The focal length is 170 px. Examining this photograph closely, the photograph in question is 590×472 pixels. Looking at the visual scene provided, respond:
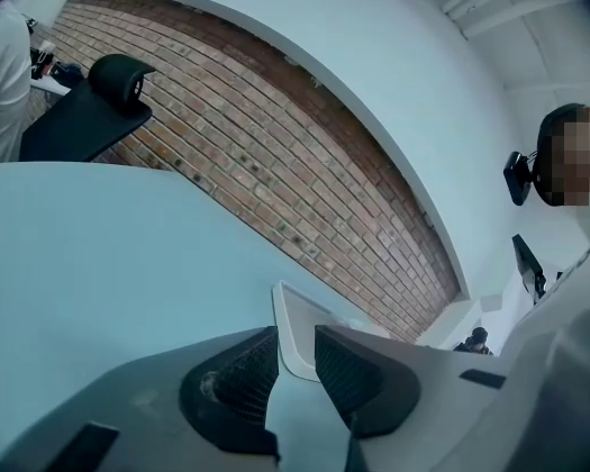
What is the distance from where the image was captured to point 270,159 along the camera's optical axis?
26.59 inches

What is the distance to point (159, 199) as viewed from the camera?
13.27 inches

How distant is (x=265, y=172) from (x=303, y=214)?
0.245 meters

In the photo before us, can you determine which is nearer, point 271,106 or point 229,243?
point 229,243

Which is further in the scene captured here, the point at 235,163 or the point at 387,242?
the point at 387,242

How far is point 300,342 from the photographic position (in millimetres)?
266

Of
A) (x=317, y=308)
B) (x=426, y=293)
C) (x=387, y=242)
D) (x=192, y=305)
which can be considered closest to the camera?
(x=192, y=305)

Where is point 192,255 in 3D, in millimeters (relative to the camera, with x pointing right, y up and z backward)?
(-187, -35, -281)

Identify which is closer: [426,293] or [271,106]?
[271,106]

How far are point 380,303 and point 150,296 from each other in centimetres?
117.2

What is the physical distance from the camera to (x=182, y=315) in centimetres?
17.0

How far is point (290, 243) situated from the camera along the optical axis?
30.81 inches

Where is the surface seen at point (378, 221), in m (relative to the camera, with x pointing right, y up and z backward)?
(0.433, 0.076, -0.837)

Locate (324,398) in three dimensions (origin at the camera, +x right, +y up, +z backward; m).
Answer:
(0.046, -0.245, -0.193)

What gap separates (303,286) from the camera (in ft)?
1.917

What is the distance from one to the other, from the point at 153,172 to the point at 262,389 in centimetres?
61.8

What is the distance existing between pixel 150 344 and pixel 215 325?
89 mm

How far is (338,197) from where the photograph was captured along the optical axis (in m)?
0.768

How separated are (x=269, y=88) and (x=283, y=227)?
61.6cm

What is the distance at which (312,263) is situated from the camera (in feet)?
2.724

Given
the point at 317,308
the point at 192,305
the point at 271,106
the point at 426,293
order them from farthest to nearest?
the point at 426,293 → the point at 271,106 → the point at 317,308 → the point at 192,305

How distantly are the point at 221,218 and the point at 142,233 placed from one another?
347 millimetres

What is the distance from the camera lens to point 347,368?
65 mm
